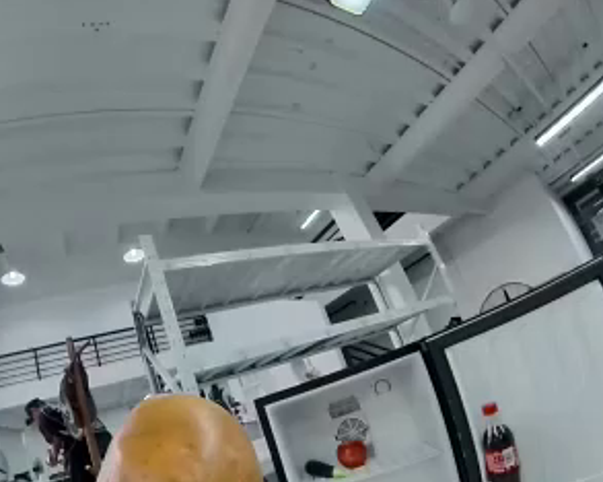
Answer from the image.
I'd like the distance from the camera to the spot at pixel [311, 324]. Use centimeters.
471.9 cm
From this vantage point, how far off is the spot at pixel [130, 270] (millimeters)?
5767 mm
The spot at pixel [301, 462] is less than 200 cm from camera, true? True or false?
true
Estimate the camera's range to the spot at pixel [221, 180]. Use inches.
91.3 in
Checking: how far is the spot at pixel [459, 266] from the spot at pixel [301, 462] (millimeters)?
5108 mm
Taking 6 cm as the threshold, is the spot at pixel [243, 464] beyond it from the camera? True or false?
true
